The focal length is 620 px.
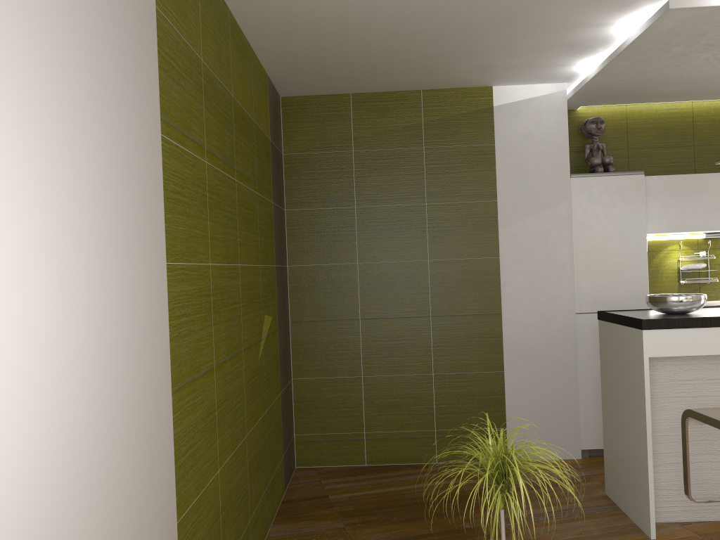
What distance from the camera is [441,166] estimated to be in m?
4.58

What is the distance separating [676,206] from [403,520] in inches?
120

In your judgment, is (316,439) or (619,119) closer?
(316,439)

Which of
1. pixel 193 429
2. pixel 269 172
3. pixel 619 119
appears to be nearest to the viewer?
pixel 193 429

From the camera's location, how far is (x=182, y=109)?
224 centimetres

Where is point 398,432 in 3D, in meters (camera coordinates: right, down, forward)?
(0.28, 1.19, 4.60)

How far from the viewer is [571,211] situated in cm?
456

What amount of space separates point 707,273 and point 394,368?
8.70 ft

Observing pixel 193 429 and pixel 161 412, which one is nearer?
pixel 161 412

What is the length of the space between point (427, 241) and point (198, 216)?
2.46 m

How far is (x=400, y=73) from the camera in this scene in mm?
4180

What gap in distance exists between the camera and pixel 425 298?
4.59 m

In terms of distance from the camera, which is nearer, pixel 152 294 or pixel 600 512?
pixel 152 294

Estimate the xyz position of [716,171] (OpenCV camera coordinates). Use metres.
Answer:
(2.84, -0.79, 4.98)

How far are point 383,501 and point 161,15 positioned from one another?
303 cm

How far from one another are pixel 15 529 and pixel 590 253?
13.7ft

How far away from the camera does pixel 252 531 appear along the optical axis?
310 centimetres

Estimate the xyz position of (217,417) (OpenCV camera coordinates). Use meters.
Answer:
(-0.58, 0.60, 2.54)

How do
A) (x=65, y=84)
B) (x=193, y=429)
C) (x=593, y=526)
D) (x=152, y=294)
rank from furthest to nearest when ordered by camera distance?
1. (x=593, y=526)
2. (x=193, y=429)
3. (x=152, y=294)
4. (x=65, y=84)

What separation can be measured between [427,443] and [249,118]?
2643 mm

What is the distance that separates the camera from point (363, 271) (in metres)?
4.60

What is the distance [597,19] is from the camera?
3.38m

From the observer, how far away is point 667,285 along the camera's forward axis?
500 cm
